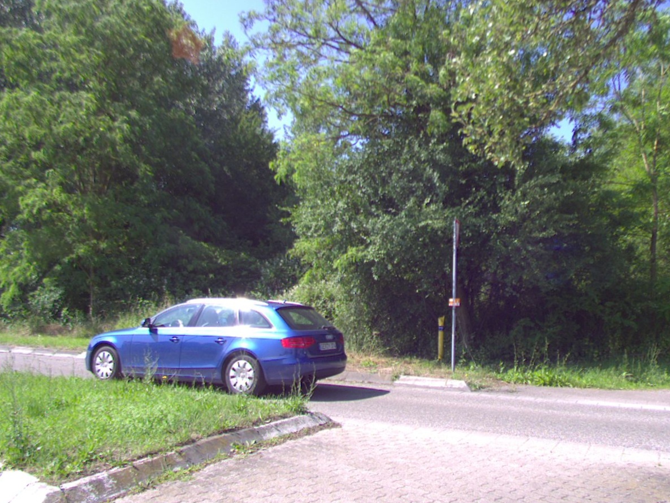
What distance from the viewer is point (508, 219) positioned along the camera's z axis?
11.4 meters

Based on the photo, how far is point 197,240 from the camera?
25.4 meters

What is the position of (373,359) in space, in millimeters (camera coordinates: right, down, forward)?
(537, 1438, 7697)

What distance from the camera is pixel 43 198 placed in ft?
64.1

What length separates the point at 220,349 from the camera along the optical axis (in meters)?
8.30

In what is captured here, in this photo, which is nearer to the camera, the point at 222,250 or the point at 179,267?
the point at 179,267

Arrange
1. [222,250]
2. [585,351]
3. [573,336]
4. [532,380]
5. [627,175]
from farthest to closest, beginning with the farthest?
1. [222,250]
2. [627,175]
3. [573,336]
4. [585,351]
5. [532,380]

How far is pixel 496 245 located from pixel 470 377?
3141 mm

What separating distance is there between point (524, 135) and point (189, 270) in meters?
19.1

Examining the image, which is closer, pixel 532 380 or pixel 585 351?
pixel 532 380

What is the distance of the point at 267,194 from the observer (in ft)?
97.0

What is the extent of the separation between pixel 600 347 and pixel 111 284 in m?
19.5

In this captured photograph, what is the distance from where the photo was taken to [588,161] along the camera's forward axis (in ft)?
44.0

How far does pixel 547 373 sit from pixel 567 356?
3.40 meters

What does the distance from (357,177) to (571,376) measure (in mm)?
6201

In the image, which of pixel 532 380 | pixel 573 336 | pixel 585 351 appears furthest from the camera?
pixel 573 336

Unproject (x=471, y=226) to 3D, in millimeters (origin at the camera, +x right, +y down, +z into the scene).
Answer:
(2800, -507, 11355)

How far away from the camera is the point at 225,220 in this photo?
99.3 feet

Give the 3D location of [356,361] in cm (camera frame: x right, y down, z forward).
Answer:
(30, 145, 758)

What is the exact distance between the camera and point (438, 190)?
1182 cm

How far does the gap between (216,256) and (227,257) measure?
0.48 meters

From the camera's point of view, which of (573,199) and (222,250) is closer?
(573,199)

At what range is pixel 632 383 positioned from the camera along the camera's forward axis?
384 inches
